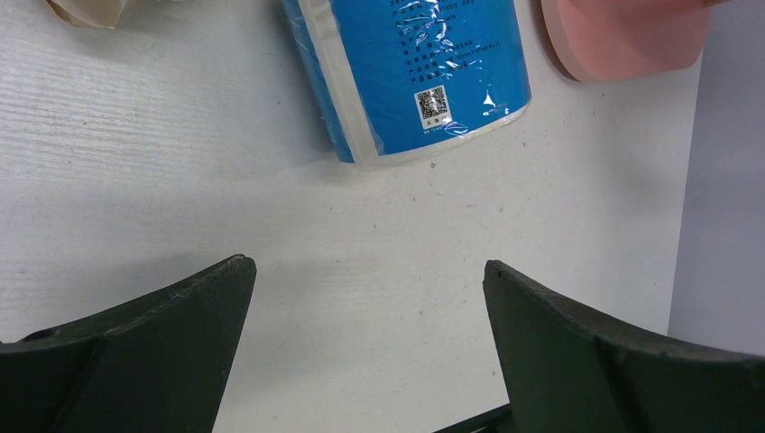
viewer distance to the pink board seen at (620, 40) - 399 mm.
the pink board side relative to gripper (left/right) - Right.
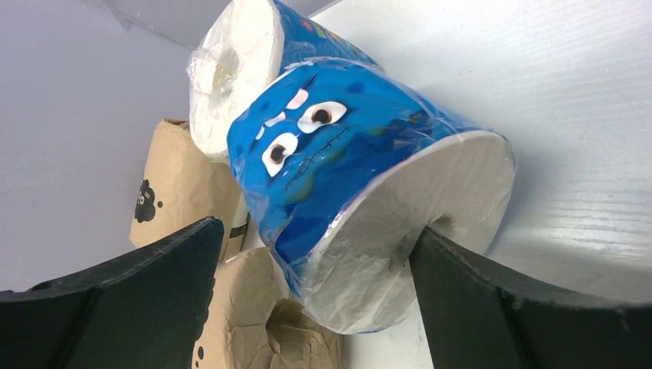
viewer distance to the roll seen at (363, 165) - 105 mm.
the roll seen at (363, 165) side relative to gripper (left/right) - Right.
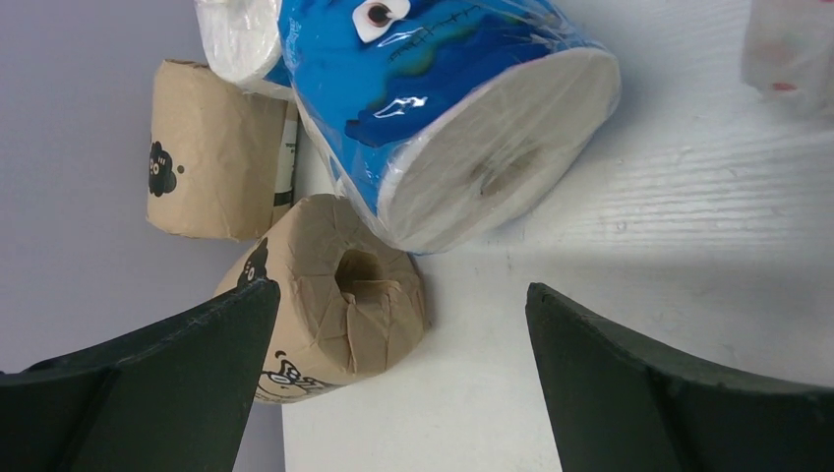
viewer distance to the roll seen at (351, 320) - 230 mm.
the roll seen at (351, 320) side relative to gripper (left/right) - Left.
